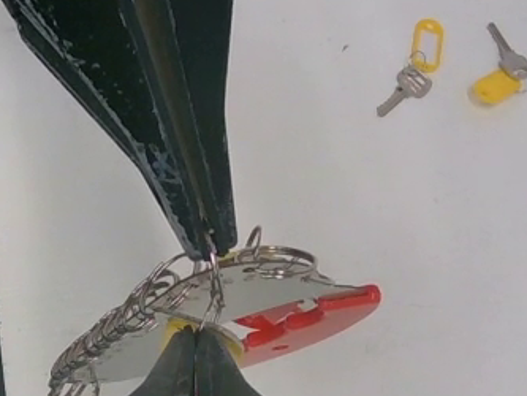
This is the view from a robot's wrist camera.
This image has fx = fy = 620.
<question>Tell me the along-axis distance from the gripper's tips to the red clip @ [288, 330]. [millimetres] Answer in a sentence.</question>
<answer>The approach depth from the fingertips to the red clip @ [288, 330] is about 39 mm.</answer>
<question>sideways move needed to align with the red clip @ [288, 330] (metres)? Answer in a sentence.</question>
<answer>The left-right offset of the red clip @ [288, 330] with respect to the end effector is 0.031 m right.</answer>
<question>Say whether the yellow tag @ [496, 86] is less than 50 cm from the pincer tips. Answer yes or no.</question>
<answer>yes</answer>
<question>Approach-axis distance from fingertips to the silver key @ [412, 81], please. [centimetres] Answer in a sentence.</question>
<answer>Along the tool axis, the silver key @ [412, 81] sits beyond the tool tip by 32.2 cm.</answer>
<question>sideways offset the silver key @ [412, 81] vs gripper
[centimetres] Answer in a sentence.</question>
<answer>The sideways correction needed to align the end effector with the silver key @ [412, 81] is 15.8 cm right.</answer>
